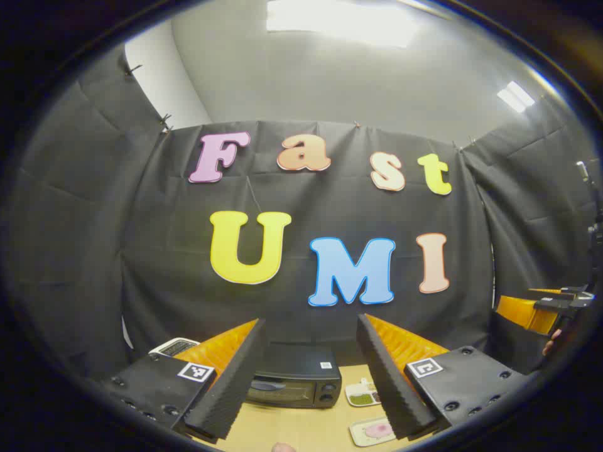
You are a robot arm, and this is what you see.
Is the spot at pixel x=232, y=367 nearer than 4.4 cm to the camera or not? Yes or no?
no
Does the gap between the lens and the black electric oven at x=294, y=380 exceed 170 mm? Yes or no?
yes
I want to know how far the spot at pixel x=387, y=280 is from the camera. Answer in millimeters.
Looks like 770 mm.
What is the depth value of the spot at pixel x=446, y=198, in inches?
35.3 in from the camera.
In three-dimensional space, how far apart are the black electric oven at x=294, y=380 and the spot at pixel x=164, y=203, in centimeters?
Roughly 101.3 cm.
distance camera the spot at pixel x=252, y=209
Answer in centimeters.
The camera is 86.5 cm from the spot at pixel x=252, y=209.
